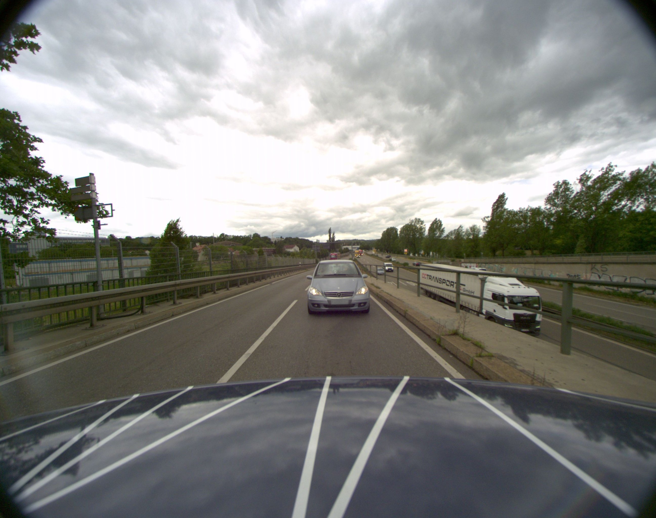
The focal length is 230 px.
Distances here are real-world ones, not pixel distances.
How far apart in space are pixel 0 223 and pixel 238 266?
30.4 feet

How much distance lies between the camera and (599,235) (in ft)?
152

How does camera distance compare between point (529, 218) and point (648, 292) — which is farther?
point (529, 218)

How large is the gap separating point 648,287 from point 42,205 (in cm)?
4710

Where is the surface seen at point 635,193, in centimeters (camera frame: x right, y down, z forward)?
(5376, -1197, 4043)

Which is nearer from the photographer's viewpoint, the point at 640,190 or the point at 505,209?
the point at 640,190

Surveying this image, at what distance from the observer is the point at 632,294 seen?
86.5 ft

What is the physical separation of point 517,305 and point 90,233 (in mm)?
23335

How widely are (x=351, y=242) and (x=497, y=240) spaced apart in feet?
122

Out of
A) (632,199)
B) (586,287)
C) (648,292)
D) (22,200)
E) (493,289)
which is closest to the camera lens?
(22,200)

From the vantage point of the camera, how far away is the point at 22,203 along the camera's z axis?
6.56 metres

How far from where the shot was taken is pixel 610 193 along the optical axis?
38886 mm

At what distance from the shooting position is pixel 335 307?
6.10 m

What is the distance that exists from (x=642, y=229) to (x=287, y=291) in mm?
50593

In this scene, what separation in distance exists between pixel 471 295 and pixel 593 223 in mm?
45618

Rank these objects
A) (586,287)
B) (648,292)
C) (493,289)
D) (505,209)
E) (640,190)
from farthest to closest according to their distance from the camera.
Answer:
(505,209) → (640,190) → (586,287) → (648,292) → (493,289)

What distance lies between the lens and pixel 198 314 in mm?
7567

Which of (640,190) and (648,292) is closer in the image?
(648,292)

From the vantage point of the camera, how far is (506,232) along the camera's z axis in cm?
5045

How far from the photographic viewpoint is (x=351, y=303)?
241 inches

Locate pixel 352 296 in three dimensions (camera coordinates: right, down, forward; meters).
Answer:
(0.64, 0.95, 6.23)

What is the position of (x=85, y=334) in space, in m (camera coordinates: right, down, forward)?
(-5.47, 1.63, 5.16)

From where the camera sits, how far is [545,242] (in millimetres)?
56061
